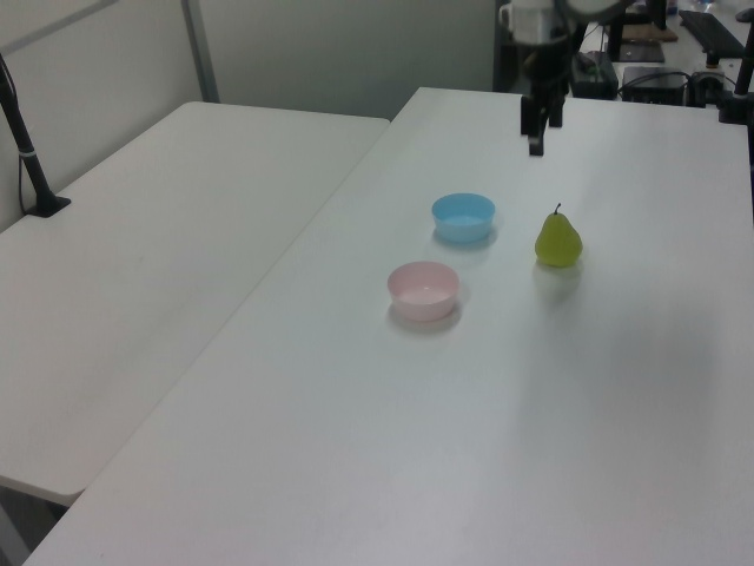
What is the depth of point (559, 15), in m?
0.968
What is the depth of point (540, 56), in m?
1.010
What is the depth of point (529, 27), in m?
0.984
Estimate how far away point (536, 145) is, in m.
1.078
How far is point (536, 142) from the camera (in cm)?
107.4
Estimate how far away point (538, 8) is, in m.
0.962
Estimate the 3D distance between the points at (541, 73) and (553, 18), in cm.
8.1
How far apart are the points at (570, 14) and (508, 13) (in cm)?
17.5
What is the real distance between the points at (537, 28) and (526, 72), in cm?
7.3
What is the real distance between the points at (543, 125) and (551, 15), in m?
0.158
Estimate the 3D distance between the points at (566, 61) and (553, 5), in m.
0.088
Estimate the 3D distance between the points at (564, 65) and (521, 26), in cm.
8.7
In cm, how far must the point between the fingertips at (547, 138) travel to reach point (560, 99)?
6.2
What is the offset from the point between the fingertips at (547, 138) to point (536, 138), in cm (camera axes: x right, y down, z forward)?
-2.9, 1.1, -5.6
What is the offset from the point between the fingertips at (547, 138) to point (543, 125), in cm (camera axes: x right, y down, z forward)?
-2.1, -0.6, -6.7
